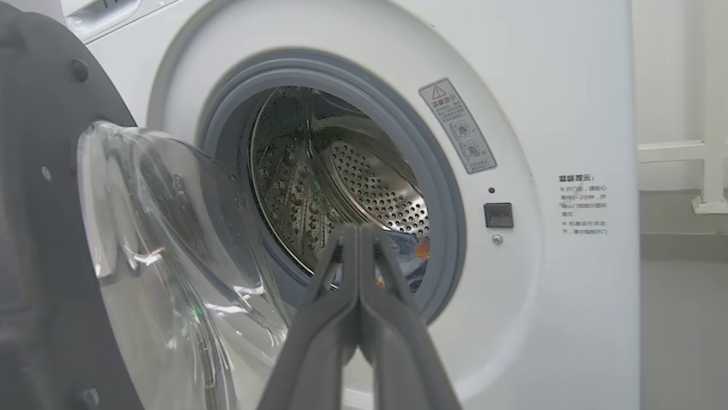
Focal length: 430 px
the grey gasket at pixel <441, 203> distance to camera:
37.2 centimeters
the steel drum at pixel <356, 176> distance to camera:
76.4 centimeters
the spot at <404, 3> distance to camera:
30.0 centimeters
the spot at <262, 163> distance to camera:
64.0 centimeters
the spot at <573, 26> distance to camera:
26.0 centimeters
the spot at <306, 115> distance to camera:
72.8 centimeters
